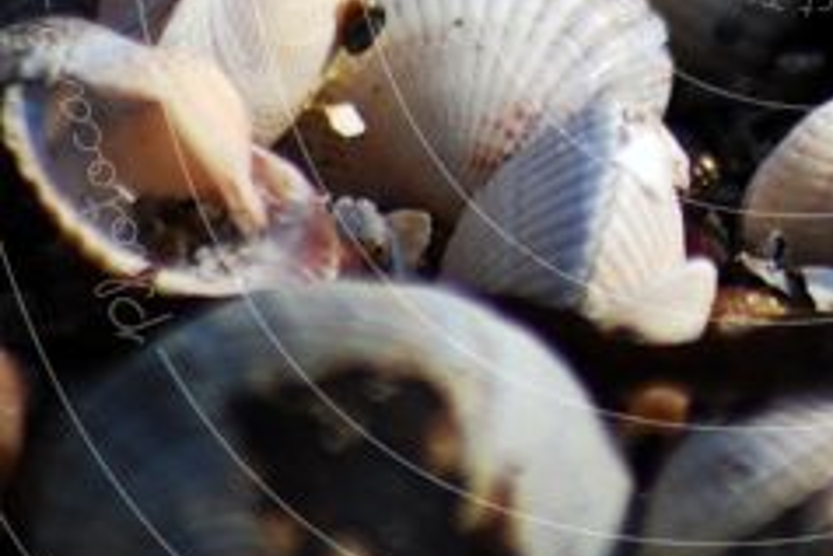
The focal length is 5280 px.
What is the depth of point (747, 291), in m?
0.361
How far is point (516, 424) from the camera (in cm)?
34.3
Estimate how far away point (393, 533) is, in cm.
34.1
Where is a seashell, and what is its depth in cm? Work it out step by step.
Location: (330, 508)
Edges: (29, 515), (624, 501)
Size in the image = √((624 - 29)² + (515 - 501)²) = 595 px
Actual size ≈ 3.9 cm
Distance from the camera = focal length × actual size / size in the image = 5280 × 3.9 / 595 = 34.6 cm
